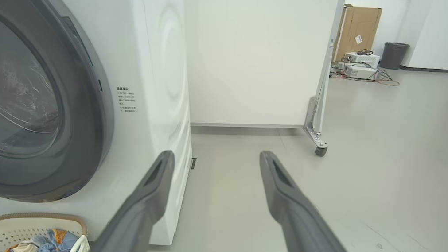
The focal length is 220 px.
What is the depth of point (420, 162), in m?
0.944
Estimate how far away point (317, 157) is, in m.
0.991
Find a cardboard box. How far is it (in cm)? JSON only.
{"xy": [361, 27], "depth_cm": 245.8}
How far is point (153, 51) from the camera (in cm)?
38.5
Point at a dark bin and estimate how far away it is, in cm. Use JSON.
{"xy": [395, 54], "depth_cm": 239.2}
